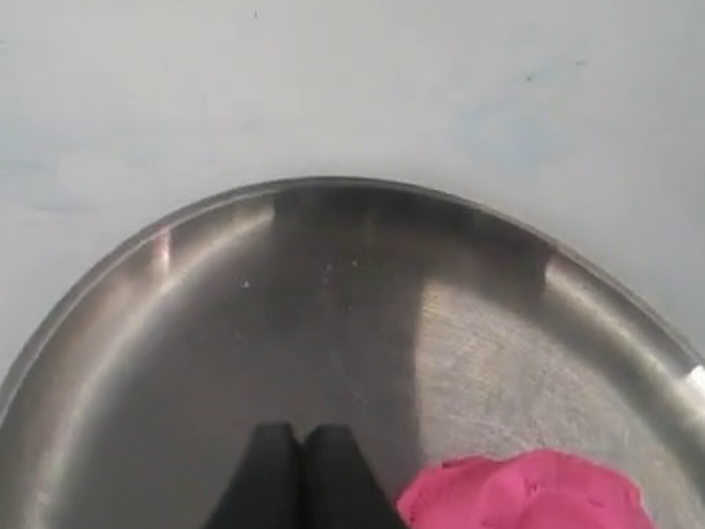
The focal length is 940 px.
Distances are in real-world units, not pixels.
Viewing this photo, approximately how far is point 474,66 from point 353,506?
333 millimetres

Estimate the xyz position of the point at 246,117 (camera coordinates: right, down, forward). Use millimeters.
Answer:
(-37, -51, 327)

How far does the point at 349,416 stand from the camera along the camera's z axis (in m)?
0.267

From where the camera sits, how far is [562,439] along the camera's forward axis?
29.7 centimetres

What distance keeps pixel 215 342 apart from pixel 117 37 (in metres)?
0.126

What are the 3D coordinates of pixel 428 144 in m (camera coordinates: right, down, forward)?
(0.029, -0.046, 0.361)

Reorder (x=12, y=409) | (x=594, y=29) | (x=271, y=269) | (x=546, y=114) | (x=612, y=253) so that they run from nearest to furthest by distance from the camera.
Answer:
(x=12, y=409)
(x=271, y=269)
(x=612, y=253)
(x=546, y=114)
(x=594, y=29)

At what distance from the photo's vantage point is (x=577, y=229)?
0.367 m

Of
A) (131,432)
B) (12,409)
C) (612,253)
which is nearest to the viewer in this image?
(12,409)

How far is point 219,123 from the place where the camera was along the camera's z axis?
12.56 inches

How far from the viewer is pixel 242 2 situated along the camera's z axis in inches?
14.29

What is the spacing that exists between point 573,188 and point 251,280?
0.531 feet

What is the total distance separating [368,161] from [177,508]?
6.08 inches

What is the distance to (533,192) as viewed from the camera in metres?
0.370

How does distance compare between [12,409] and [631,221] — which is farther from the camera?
[631,221]

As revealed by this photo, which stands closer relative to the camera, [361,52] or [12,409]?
[12,409]

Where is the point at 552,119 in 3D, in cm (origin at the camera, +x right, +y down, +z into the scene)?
(8.5, -6.1, 40.6)

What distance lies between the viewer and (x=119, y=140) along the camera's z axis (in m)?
0.296

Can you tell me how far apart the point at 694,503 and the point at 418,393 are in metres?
0.095

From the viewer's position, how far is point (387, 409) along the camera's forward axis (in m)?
0.275

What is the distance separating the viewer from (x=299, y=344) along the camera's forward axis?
27.5 cm

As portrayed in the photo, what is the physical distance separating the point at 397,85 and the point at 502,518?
193mm

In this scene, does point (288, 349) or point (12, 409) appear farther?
point (288, 349)
